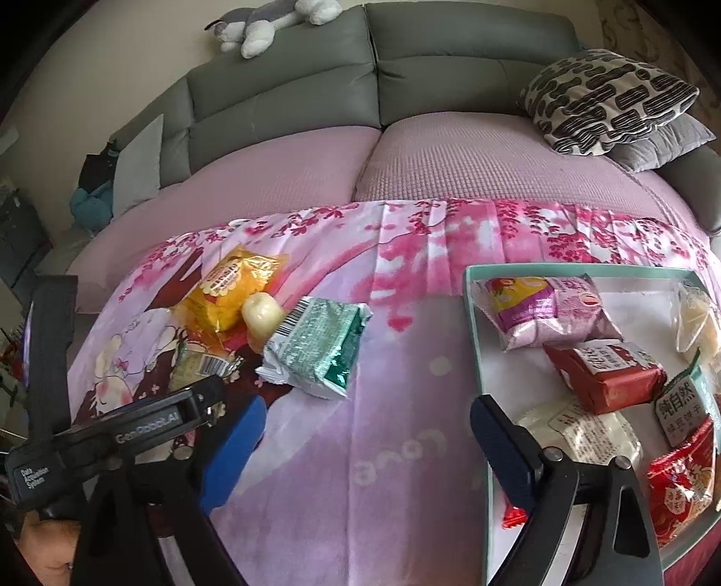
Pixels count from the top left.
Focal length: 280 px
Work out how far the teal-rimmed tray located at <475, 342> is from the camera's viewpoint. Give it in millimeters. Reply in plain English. Relative to the camera, the teal-rimmed tray located at <475, 342> sits at a depth of 147 mm.
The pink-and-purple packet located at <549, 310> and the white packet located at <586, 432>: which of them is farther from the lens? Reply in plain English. Of the pair the pink-and-purple packet located at <549, 310> and the white packet located at <586, 432>, the one farther out is the pink-and-purple packet.
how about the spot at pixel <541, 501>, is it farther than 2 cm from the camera Yes.
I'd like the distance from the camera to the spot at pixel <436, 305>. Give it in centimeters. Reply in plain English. The estimated depth of the spot at pixel <436, 305> from the camera is 20.3 cm.
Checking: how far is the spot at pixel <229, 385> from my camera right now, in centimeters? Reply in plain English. The camera is separated from the spot at pixel <229, 385> by 19.5 cm.
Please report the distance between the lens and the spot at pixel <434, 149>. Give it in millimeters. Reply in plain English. Measured from the camera, the spot at pixel <434, 149> is 405 mm away.
